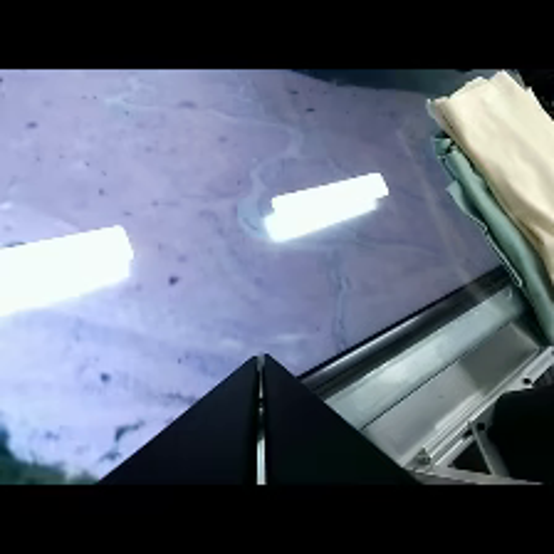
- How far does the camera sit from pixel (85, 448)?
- About 39.1 cm from the camera.
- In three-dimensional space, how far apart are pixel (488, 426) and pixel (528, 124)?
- Estimated: 44.1 cm.
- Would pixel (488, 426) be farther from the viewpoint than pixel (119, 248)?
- Yes
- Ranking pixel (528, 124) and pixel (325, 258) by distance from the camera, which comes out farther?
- Pixel (528, 124) is more distant.
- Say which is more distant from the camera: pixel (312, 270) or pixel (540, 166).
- Pixel (540, 166).
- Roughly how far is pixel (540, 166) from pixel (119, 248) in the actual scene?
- Around 60.4 cm, point to point.
